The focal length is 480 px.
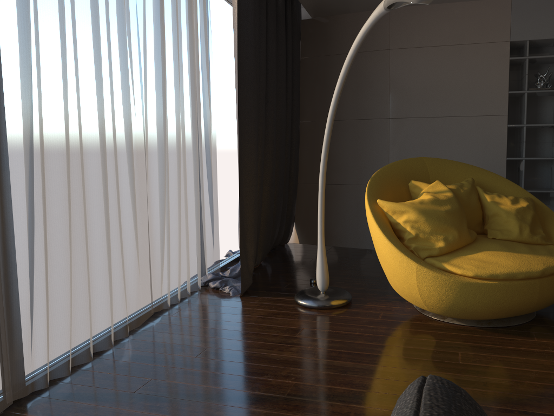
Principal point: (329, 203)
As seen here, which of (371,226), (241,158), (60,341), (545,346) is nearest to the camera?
(60,341)

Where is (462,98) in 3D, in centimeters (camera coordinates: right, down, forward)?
(133, -104, 473)

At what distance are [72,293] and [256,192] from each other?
64.6 inches

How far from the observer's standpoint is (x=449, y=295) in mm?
2613

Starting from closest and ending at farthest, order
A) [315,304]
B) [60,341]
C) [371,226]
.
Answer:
[60,341], [371,226], [315,304]

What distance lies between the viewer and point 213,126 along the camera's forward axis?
3.90 m

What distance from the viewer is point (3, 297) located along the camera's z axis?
6.20 feet

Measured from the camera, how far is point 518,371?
7.42 feet

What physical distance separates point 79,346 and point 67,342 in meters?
0.13

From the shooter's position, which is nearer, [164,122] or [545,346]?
[545,346]

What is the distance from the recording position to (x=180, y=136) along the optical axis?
3.35 metres

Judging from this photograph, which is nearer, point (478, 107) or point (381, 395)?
point (381, 395)

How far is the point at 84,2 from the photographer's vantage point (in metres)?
2.33

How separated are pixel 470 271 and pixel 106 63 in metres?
2.25

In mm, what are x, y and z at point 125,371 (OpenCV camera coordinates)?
(-981, 806, 2286)

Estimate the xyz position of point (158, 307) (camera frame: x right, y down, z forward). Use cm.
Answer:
(-110, 67, 305)

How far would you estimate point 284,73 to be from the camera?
4.51 meters

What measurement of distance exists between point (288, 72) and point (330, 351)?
3081 mm

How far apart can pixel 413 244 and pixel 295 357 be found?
0.97 meters

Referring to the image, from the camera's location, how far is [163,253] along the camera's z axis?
305cm

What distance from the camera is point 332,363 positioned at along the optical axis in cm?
236

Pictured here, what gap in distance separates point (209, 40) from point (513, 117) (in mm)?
3129

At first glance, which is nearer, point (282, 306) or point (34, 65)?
point (34, 65)
